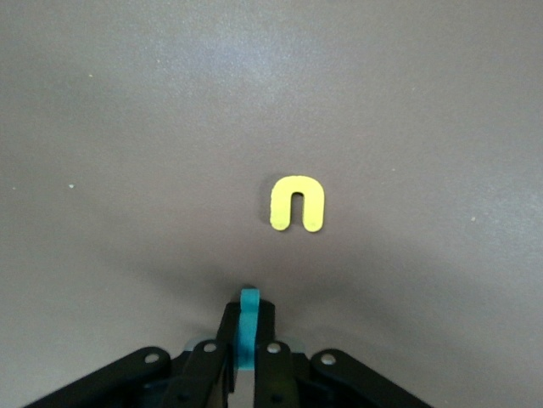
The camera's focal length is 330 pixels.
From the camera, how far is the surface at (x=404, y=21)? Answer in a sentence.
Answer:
Relative to the camera, the surface at (x=404, y=21) sits at a depth of 0.14 metres.
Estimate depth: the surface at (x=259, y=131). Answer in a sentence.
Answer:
In camera coordinates, the surface at (x=259, y=131) has a depth of 0.15 metres.
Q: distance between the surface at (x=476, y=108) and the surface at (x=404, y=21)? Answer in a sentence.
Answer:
Measured point to point, the surface at (x=476, y=108) and the surface at (x=404, y=21) are 0.05 metres apart.
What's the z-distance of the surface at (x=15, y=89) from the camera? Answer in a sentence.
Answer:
The image puts the surface at (x=15, y=89) at a depth of 0.15 metres.
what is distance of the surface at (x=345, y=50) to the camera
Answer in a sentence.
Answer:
The surface at (x=345, y=50) lies at roughly 0.14 metres from the camera.
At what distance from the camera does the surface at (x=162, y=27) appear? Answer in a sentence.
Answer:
The distance from the camera to the surface at (x=162, y=27) is 0.14 metres.
